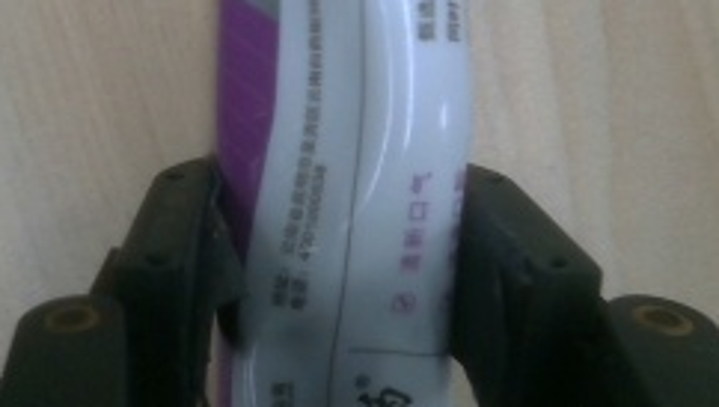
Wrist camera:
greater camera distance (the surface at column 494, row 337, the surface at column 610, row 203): surface at column 610, row 203
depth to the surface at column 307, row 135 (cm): 8
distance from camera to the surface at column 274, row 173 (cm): 8
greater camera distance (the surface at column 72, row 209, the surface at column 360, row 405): surface at column 72, row 209
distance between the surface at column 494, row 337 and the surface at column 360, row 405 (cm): 2
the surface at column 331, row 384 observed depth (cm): 8
